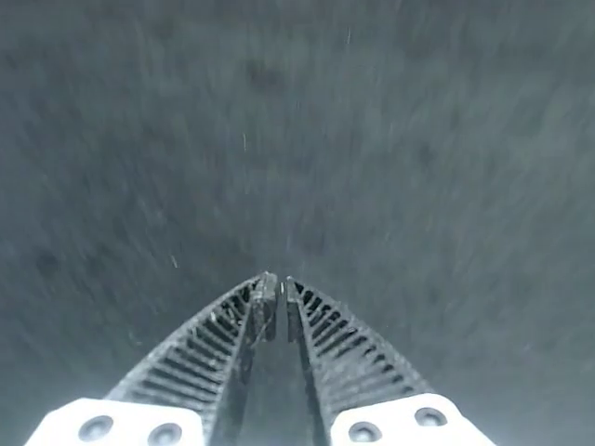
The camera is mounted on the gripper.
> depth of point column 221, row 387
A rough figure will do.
9 centimetres
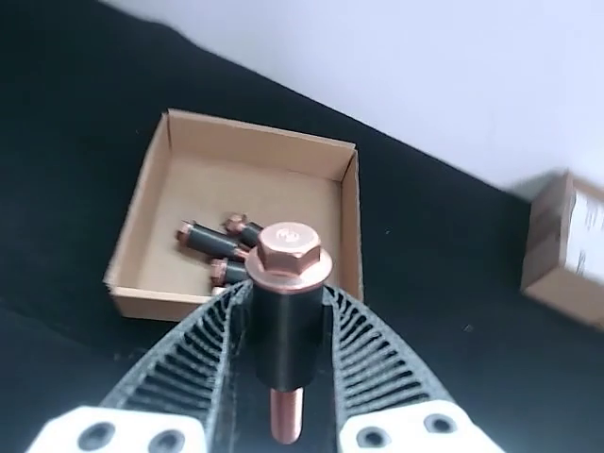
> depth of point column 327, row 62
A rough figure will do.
41 centimetres
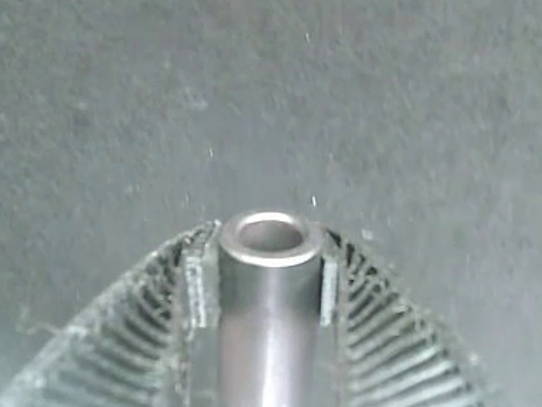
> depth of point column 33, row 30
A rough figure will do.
21 centimetres
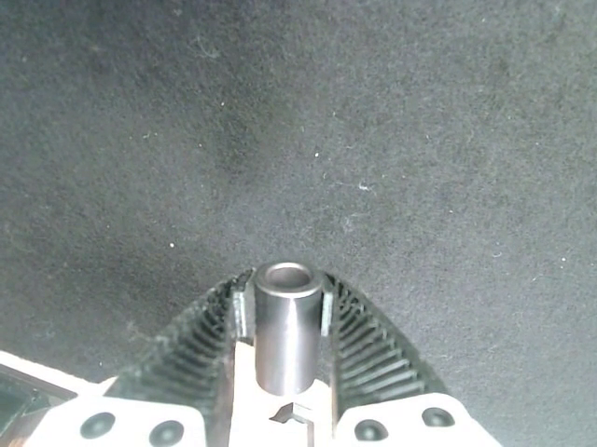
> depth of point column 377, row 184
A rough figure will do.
17 centimetres
